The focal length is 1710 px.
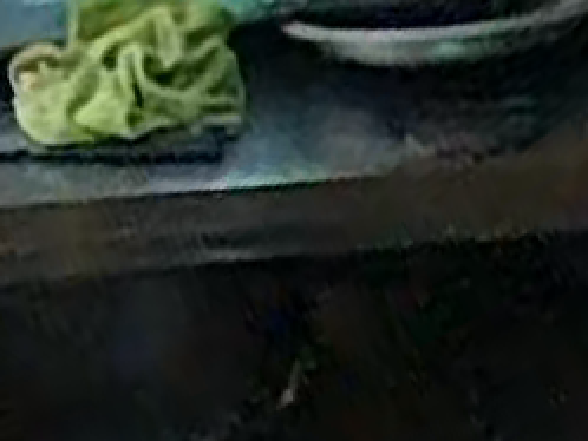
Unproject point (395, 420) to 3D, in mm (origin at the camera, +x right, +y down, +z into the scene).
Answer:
(75, 149, 1265)

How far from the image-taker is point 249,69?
114.2 centimetres

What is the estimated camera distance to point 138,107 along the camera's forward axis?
3.607 ft

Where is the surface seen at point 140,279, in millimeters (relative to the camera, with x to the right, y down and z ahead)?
(-105, 40, 1162)

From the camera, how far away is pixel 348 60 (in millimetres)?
1125

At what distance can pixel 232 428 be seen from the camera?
121.4 cm

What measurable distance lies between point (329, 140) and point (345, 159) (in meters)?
0.02

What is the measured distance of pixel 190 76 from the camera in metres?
1.12

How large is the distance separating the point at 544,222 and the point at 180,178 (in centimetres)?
26.7

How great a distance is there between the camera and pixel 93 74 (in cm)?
111.0

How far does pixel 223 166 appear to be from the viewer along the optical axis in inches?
43.31

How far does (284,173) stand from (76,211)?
0.457 feet

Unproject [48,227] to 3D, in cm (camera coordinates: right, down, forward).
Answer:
(-15.6, 0.4, 108.2)

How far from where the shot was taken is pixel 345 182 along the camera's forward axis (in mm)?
1128

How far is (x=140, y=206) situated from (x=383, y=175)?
0.16 meters

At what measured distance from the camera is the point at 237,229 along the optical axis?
3.685 ft
